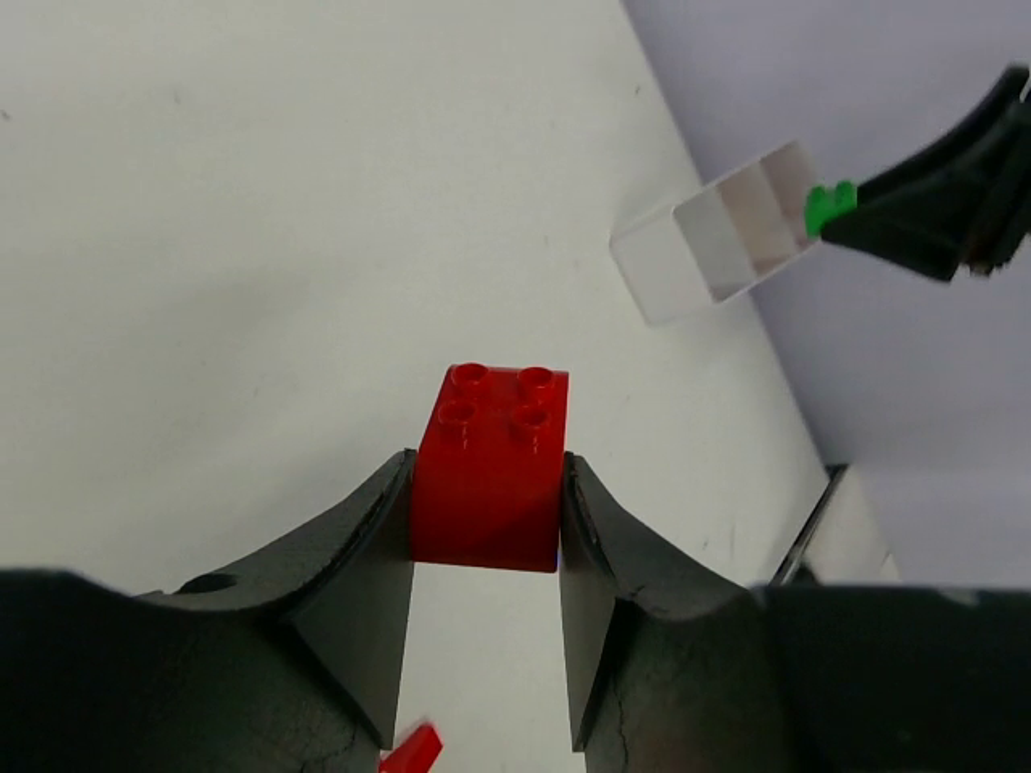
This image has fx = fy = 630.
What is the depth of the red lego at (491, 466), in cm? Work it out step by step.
Real span ≈ 3.0 cm
Opposite edges: (416, 461), (561, 471)
Span in the image = √((561 - 416)² + (471 - 461)²) = 145 px
Distance = focal length × real span / span in the image = 630 × 3.0 / 145 = 13.0 cm
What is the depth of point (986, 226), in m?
0.35
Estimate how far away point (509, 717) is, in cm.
40.1
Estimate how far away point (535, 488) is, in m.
0.13
